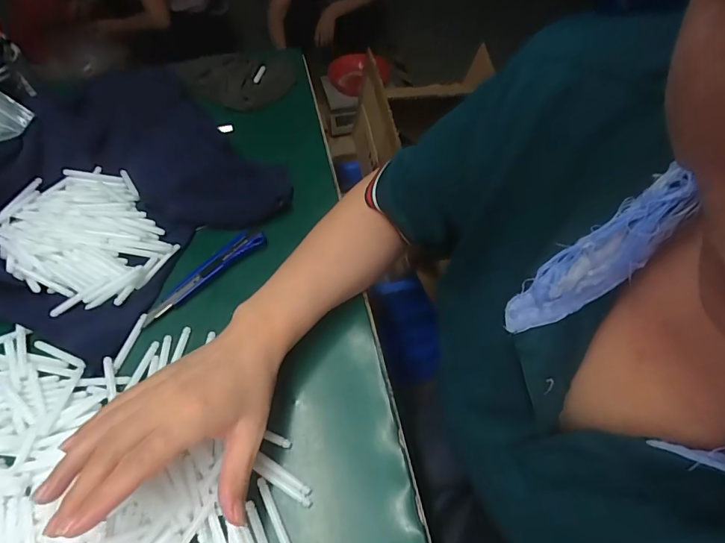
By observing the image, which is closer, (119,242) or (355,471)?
(355,471)

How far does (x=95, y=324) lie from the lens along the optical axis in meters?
0.374

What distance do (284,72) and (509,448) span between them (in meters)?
0.535

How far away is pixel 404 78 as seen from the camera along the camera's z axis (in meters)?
1.752

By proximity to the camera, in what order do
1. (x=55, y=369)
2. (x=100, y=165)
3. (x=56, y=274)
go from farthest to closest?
(x=100, y=165), (x=56, y=274), (x=55, y=369)

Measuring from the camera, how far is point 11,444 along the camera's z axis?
0.313 metres

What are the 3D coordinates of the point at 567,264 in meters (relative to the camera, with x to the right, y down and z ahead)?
(0.096, -0.003, 0.198)

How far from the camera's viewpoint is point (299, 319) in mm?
331

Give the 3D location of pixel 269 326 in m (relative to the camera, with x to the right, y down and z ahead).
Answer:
(-0.069, 0.041, 0.315)

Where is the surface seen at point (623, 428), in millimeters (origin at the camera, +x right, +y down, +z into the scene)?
(128, 77, 209)

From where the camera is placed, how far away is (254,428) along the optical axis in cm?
28.3

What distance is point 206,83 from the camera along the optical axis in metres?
0.543

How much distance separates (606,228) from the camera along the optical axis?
0.613 feet

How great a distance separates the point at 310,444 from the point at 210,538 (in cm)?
8.7

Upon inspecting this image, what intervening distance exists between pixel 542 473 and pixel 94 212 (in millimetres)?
439

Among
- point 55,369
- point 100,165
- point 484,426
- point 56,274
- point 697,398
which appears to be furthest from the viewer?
point 100,165

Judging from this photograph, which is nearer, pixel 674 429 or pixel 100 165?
pixel 674 429

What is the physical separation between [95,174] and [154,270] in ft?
0.457

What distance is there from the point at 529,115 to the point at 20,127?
468mm

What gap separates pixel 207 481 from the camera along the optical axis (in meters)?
0.302

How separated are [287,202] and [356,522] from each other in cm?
30.1

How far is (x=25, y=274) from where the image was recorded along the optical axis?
15.32 inches

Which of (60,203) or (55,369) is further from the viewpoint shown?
(60,203)
